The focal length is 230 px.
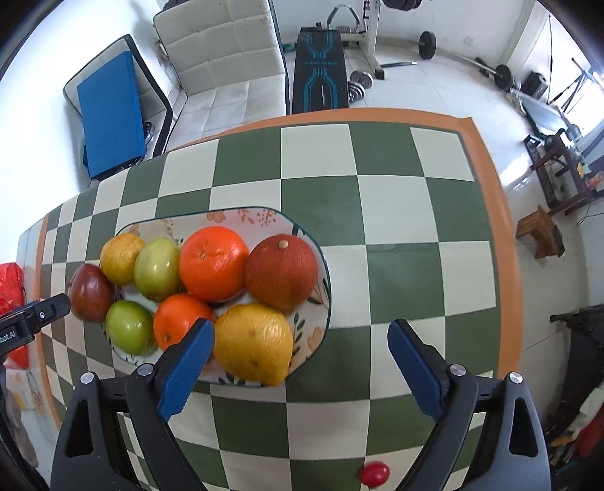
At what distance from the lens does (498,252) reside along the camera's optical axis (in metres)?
0.20

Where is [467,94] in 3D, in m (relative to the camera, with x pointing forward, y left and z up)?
(1.101, -1.297, 1.254)

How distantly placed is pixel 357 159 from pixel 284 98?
0.59 meters

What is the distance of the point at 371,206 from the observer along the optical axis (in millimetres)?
223

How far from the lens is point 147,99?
608 millimetres

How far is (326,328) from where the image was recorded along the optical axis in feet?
0.57

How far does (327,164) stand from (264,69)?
71.2 centimetres

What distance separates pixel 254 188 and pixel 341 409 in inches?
9.59

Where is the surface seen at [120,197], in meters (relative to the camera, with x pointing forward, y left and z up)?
(0.261, 0.266, 0.087)

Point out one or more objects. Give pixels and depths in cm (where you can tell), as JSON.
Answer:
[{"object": "oval flowered plate", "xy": [245, 217], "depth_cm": 20.7}, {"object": "wooden stool", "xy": [540, 234]}, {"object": "big yellow citrus", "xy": [253, 349], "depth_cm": 14.3}, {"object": "dark red-orange fruit", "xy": [281, 272], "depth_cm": 15.7}, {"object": "red apple", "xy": [90, 292]}]

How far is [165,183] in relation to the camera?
0.25 m

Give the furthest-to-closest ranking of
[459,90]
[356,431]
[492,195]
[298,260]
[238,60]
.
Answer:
[459,90]
[238,60]
[492,195]
[356,431]
[298,260]

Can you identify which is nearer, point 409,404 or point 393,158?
point 409,404

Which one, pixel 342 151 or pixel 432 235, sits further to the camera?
pixel 342 151

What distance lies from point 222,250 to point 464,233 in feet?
0.80

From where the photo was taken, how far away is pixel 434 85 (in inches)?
44.30

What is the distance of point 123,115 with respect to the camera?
51.8 centimetres

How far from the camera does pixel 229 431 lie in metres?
0.19
